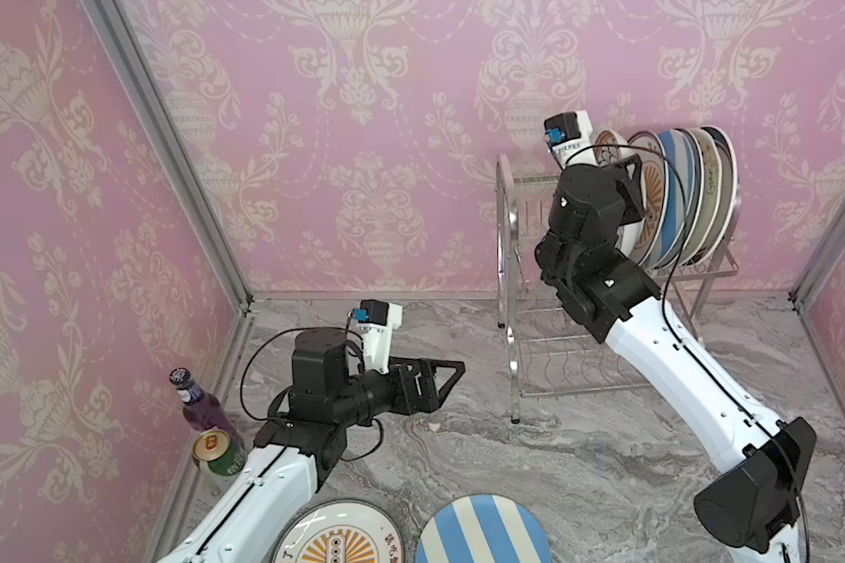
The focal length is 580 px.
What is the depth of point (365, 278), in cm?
124.5
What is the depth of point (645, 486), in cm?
96.5
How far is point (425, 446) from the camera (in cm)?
101.3
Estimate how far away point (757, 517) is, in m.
0.547
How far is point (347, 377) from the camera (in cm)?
68.4
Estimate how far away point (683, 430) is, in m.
1.032
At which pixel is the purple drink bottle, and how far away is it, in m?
(202, 410), 0.893 m
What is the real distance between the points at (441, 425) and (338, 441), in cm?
40.0
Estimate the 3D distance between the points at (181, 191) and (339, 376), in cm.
61.0
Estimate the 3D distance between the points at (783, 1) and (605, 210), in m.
0.536
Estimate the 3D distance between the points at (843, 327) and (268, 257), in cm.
116.0
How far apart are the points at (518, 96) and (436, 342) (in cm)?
47.8
